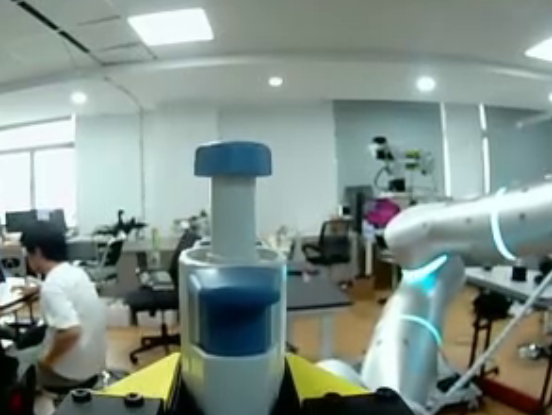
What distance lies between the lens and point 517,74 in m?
3.826

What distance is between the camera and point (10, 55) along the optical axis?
2.869 metres

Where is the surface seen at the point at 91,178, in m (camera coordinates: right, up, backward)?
(-2.502, 0.404, -5.036)

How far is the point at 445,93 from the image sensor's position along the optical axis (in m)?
5.039

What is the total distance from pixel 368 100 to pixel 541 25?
3.048m

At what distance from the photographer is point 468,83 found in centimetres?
447.7

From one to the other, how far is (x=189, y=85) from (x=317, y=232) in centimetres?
253.8

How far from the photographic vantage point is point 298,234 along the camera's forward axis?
5152mm

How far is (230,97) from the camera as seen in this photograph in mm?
5097

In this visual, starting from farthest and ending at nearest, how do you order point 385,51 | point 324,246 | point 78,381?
1. point 324,246
2. point 385,51
3. point 78,381

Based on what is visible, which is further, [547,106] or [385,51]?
[547,106]

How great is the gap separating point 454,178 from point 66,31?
210.26 inches

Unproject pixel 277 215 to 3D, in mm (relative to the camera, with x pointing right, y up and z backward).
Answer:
(27, -114, -5336)

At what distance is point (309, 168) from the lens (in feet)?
17.691

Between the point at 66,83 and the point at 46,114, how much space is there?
1466mm

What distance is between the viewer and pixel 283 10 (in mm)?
2821

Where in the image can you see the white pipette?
(232, 306)

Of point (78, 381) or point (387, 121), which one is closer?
point (78, 381)
